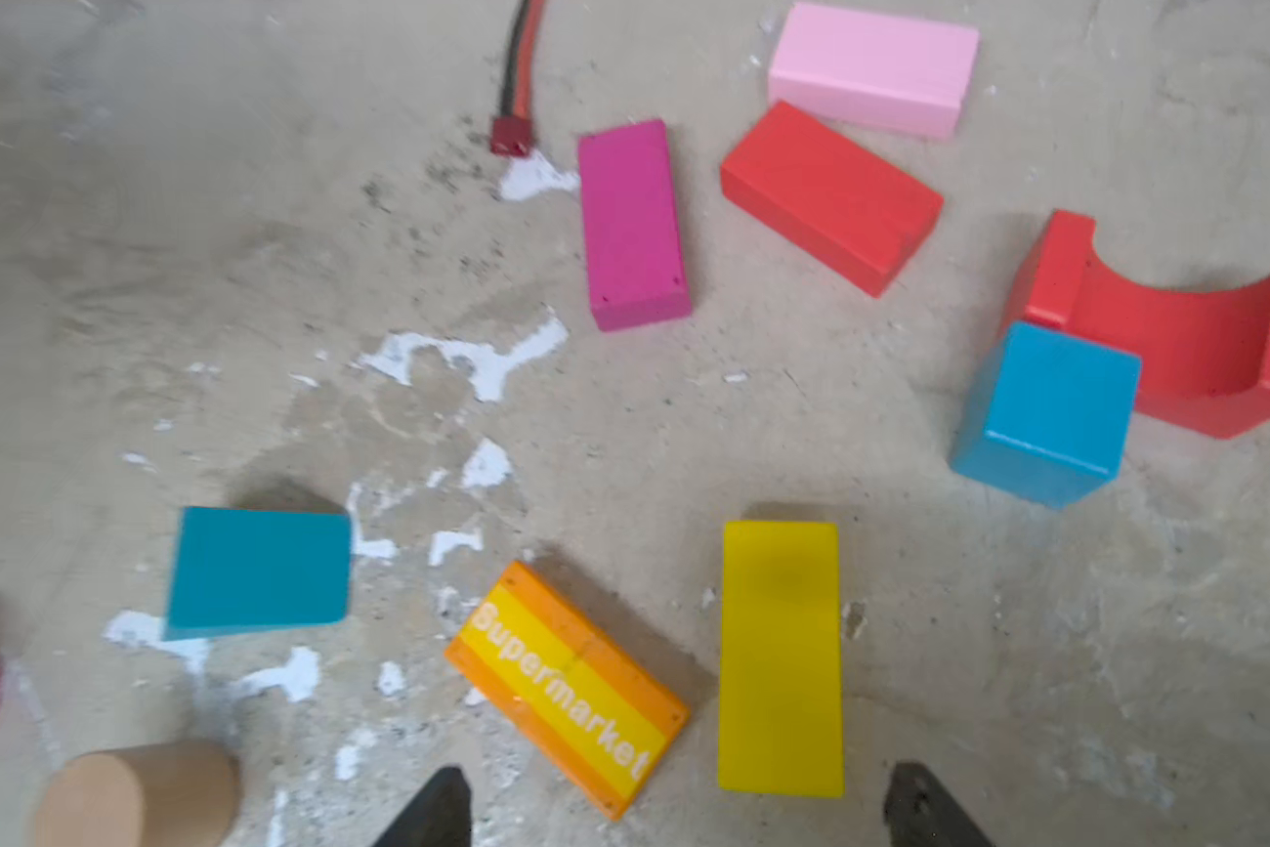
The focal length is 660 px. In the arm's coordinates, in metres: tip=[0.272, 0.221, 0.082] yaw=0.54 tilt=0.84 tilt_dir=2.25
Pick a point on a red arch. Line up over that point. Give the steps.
Red arch: at (1181, 344)
Where the gripper would land: (708, 766)
Error right in the image ≈ 0.123 m
Error up in the image ≈ 0.092 m
Image right, in the arm's axes = (cos(yaw), sin(yaw)) = (cos(0.54), sin(0.54)) = (0.858, 0.514)
Image up, in the arm's axes = (-sin(yaw), cos(yaw)) = (-0.514, 0.858)
Move = error right * image right + error up * image up = 0.123 * (0.858, 0.514) + 0.092 * (-0.514, 0.858) = (0.058, 0.142) m
Goal = tip + move = (0.272, 0.221) + (0.058, 0.142) = (0.330, 0.363) m
Length of the move = sqrt(0.058^2 + 0.142^2) = 0.153 m
Lined up to begin with (within 0.02 m)? 0.153 >= 0.02, so no
